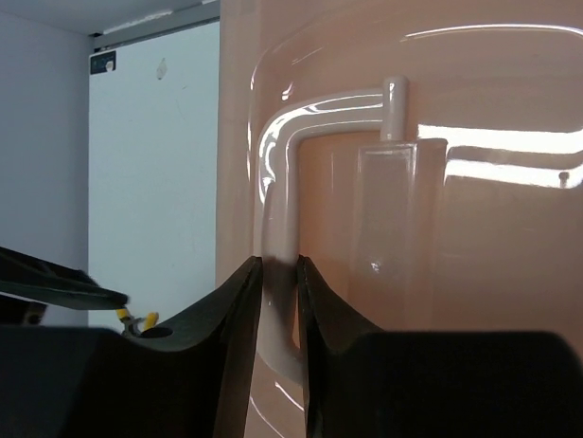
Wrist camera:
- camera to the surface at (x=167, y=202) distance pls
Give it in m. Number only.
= 0.589
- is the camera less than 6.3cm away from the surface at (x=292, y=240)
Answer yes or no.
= no
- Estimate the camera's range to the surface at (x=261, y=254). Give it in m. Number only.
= 0.149
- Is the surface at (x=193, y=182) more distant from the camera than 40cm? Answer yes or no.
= yes
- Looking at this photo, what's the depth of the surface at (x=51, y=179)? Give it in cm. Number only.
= 75.5
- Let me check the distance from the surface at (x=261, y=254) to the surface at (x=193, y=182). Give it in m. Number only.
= 0.421
